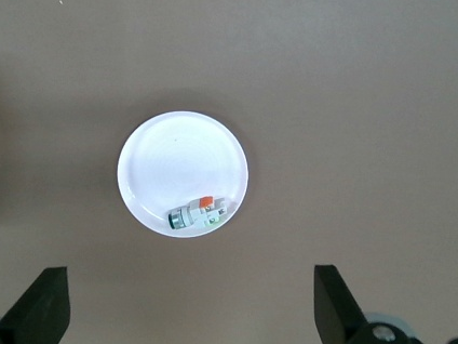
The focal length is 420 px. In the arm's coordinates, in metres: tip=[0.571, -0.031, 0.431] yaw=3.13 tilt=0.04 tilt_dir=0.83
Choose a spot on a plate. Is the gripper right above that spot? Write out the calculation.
Plate: at (180, 157)
Going straight down, the gripper lands at: (215, 120)
Gap right in the picture ≈ -0.050 m
Gap up in the picture ≈ -0.055 m
Picture right, in the arm's axes = (cos(yaw), sin(yaw)) = (cos(3.13), sin(3.13)) = (-1.000, 0.012)
Picture up, in the arm's axes = (-sin(yaw), cos(yaw)) = (-0.012, -1.000)
Move = gap right × picture right + gap up × picture up = -0.050 × (-1.000, 0.012) + (-0.055) × (-0.012, -1.000) = (0.051, 0.054) m
New position = tip + move = (0.571, -0.031) + (0.051, 0.054) = (0.622, 0.023) m
Length of the move = √(0.051² + 0.054²) = 0.074 m
Lined up (within 0.02 m)? 0.074 ≥ 0.02, so no
